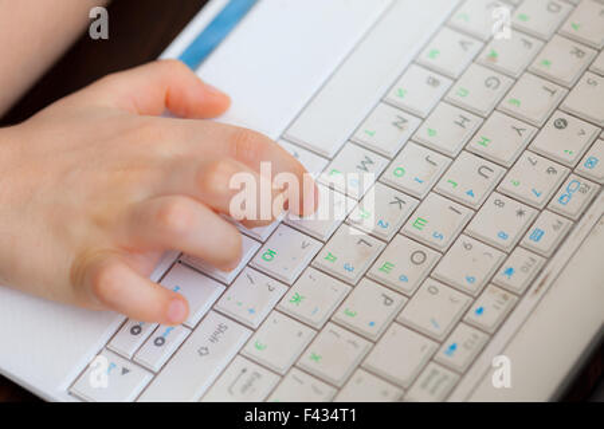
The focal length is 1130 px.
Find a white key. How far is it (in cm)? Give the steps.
Position in the image: (197, 361)
Endpoints: (144, 401), (238, 323)
Apparent size = √((238 − 144)² + (401 − 323)²) = 122 px
Real size ≈ 3.6 cm
Distance = focal length × real size / apparent size = 1130 × 3.6 / 122 = 33.3 cm
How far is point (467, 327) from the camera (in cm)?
33.0
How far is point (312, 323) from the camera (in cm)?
33.7
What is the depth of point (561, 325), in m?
0.327
